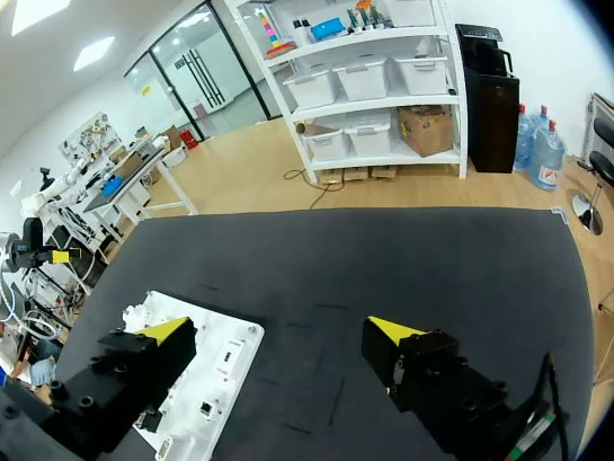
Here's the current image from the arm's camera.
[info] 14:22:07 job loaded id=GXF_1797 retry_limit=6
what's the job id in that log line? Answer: the job id is GXF_1797.
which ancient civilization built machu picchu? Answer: machu picchu was built by the inca.
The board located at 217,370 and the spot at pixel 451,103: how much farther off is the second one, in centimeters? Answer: about 72.7 cm
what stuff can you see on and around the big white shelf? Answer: white plastic bins, a cardboard box, a blue item, a black appliance and big blue water bottles
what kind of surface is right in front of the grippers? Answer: it's a dark grey or black tabletop with a matte look.
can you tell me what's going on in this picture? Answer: two black grippers with yellow tips are held over a dark table with a white panel on it, in a bright room with shelves and other equipment behind.
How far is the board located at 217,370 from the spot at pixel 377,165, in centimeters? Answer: about 157.0 cm
